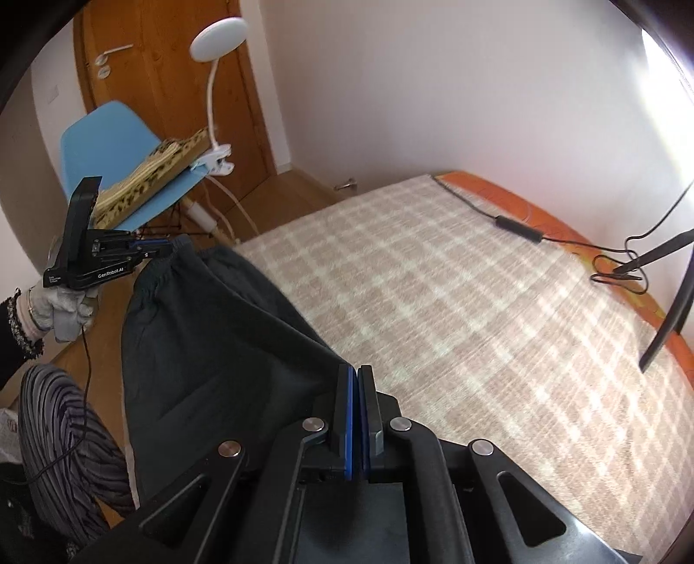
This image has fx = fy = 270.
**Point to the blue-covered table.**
No blue-covered table in view, so I can't say.

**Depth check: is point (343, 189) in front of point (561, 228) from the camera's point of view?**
no

